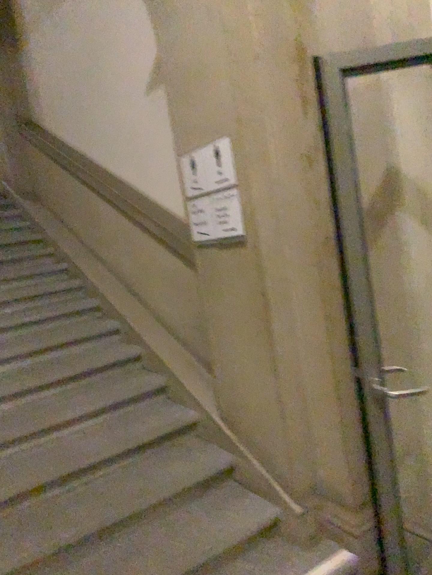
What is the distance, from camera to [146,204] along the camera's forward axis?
3.03 metres

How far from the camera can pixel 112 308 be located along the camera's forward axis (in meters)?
3.46

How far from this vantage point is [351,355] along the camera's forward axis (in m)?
1.60

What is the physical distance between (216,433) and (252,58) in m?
1.84

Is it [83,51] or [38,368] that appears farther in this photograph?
[83,51]

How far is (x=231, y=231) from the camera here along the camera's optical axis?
2105 millimetres

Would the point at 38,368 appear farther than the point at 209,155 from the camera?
Yes

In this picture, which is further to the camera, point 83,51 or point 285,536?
point 83,51

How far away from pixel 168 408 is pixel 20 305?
1500 mm

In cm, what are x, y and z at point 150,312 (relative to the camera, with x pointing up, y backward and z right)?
(-22, -332, -45)

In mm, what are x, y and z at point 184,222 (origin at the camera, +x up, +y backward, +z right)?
(306, -2484, -158)

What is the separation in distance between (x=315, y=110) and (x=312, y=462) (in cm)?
154

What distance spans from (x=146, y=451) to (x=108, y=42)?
9.06 feet

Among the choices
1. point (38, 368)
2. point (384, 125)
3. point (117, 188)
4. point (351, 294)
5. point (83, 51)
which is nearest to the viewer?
point (351, 294)

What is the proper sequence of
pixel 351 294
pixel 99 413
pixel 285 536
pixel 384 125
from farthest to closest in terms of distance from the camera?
pixel 99 413 > pixel 285 536 > pixel 384 125 > pixel 351 294

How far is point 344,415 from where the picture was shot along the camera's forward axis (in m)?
1.95

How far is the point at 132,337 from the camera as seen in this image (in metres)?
3.21

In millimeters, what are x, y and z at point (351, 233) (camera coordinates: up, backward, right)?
(154, -1546, 440)

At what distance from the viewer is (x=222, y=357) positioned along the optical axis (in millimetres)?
2369

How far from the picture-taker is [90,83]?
3789 millimetres

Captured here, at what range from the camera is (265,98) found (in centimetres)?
196

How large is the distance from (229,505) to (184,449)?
0.39m

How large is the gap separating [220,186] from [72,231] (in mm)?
2588
